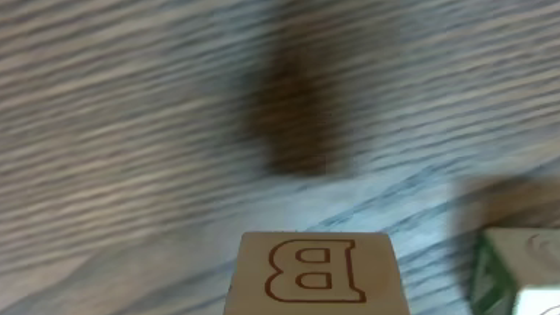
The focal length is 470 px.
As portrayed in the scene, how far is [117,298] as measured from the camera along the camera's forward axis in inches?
6.02

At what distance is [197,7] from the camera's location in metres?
0.12

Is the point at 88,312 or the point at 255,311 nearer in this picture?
the point at 255,311

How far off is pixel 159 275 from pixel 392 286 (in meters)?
0.09

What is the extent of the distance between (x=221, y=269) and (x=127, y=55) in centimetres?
6.7

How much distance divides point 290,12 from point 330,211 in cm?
5.5

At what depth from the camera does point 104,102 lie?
0.13m

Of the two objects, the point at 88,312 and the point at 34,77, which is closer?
the point at 34,77

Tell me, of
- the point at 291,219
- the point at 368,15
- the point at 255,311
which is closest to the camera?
the point at 255,311

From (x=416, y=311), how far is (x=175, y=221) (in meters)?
0.08

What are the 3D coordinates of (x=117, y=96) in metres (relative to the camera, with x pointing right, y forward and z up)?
(-0.043, 0.129, 0.016)

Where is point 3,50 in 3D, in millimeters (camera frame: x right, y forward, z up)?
(-71, 127, 28)

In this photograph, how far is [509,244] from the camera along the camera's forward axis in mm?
124

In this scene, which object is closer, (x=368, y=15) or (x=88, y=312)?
(x=368, y=15)

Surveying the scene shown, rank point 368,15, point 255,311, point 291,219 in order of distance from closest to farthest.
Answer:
point 255,311 < point 368,15 < point 291,219

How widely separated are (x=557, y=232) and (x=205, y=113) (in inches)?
4.14

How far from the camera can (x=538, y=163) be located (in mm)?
125

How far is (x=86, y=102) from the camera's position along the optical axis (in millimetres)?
130

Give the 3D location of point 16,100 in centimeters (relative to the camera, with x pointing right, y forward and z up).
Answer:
(-7.1, 13.2, 1.5)

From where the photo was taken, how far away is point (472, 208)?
0.432 feet

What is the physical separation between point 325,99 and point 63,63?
0.07 meters

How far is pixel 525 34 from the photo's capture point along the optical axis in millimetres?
115

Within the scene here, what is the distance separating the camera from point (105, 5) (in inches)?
4.77
